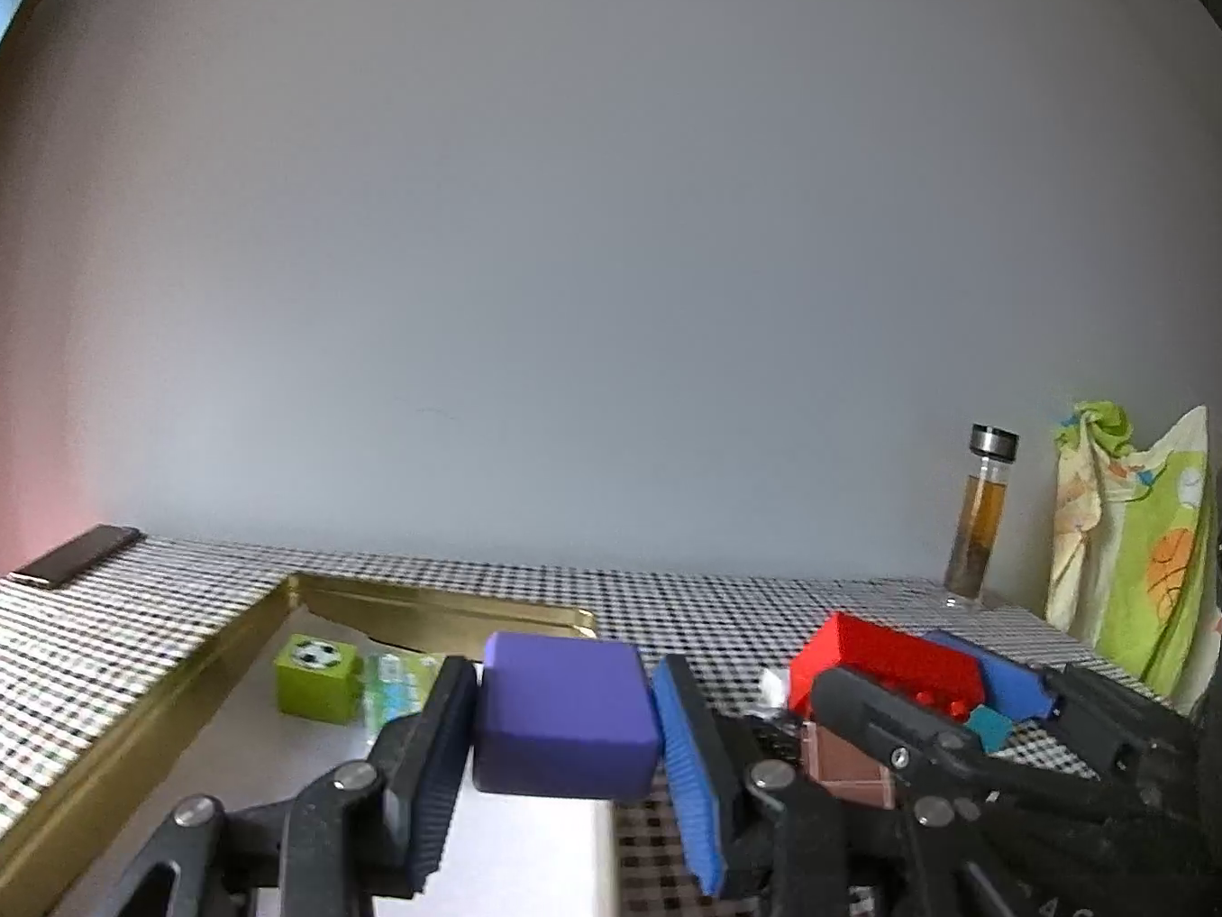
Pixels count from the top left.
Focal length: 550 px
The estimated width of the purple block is 3.6 cm.
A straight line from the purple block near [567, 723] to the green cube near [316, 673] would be 18.5 cm long.
